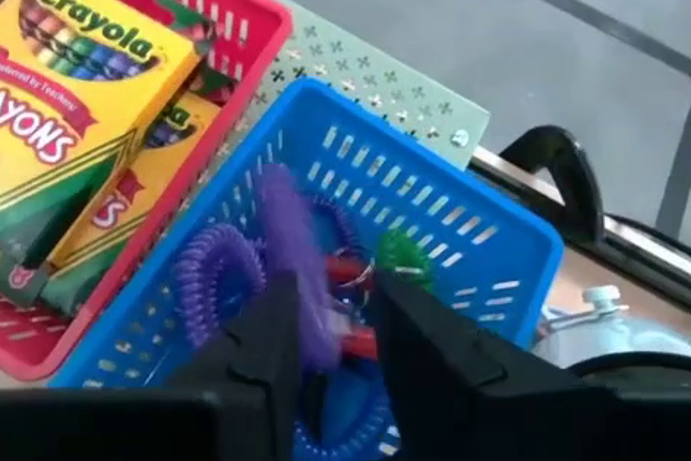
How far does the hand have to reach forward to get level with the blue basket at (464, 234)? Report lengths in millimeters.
63 mm
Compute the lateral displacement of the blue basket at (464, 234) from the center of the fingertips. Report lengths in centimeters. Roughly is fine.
Right by 5 cm
